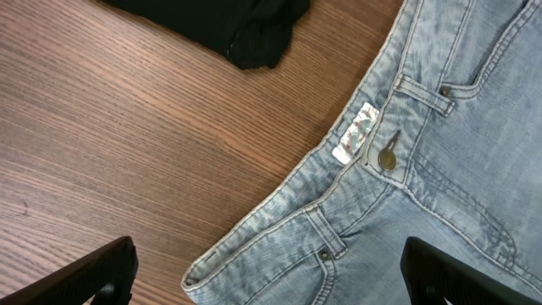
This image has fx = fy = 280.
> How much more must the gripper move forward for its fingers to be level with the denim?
13.2 cm
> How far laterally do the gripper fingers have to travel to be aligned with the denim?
right: 16.7 cm
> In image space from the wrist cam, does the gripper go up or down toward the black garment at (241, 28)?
up
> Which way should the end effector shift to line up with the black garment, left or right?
left
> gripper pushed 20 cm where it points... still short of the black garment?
no
